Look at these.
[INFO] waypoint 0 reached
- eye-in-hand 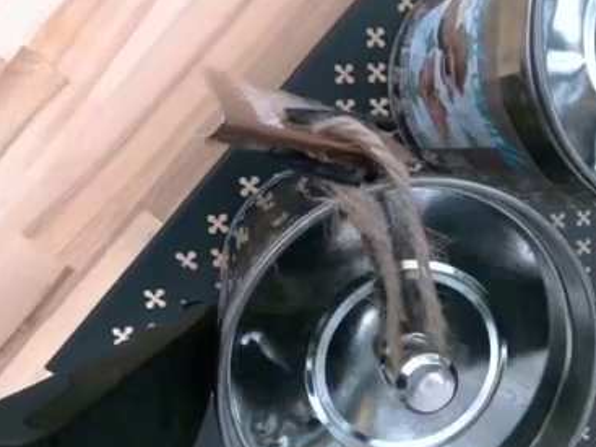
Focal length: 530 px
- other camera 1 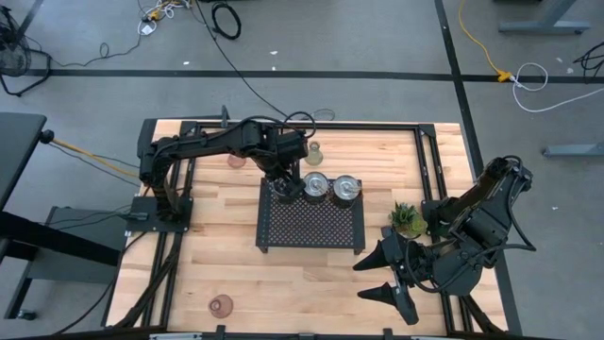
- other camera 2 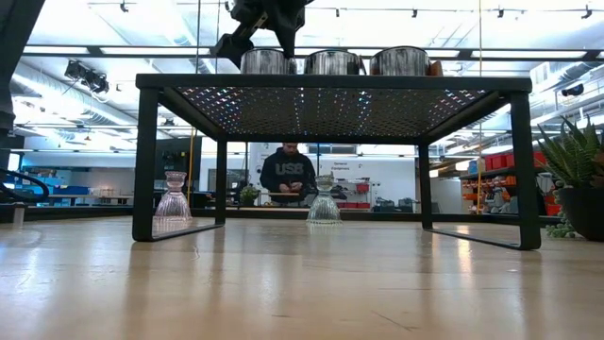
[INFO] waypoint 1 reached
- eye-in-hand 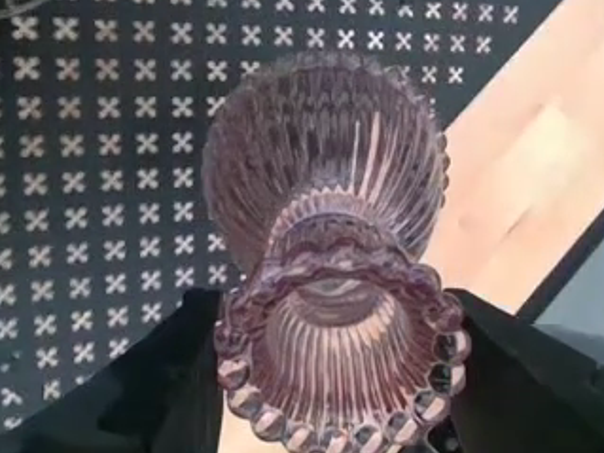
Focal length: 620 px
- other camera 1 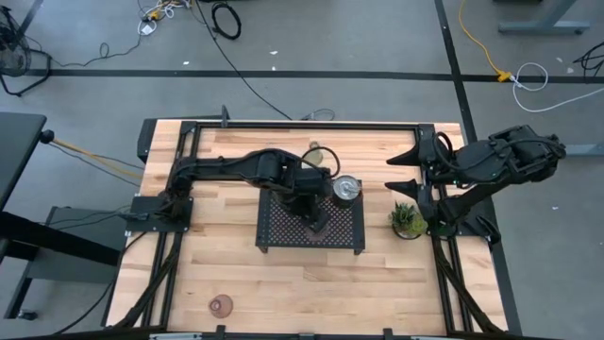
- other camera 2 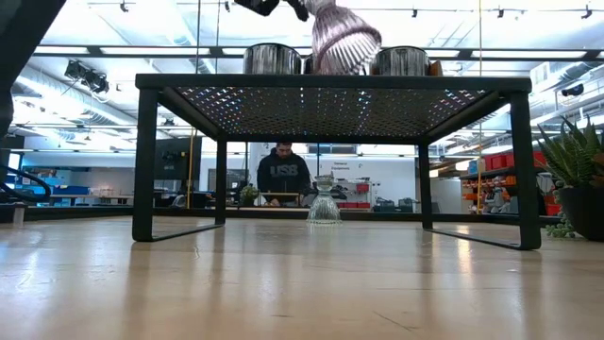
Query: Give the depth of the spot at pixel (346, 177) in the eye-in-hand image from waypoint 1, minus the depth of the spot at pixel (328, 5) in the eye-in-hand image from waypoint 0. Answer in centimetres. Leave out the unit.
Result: -17.2
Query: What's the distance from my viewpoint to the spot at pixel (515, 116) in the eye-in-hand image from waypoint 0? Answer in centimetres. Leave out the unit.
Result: 10.1
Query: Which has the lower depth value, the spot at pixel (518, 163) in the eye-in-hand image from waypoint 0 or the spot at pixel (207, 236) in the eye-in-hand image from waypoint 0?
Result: spot at pixel (518, 163) in the eye-in-hand image from waypoint 0
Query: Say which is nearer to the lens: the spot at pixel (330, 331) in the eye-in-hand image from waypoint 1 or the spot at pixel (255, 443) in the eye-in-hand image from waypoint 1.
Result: spot at pixel (330, 331) in the eye-in-hand image from waypoint 1
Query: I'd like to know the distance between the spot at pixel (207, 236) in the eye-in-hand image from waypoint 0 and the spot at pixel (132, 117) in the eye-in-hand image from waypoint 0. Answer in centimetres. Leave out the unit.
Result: 15.3
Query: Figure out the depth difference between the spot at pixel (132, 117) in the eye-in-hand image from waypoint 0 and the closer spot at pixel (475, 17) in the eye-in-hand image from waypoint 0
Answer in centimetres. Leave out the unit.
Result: 19.1
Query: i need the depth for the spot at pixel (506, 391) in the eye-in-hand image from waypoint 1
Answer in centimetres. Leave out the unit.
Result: 8.1
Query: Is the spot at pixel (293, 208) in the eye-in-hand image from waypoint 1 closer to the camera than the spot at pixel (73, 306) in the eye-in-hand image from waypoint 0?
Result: Yep.
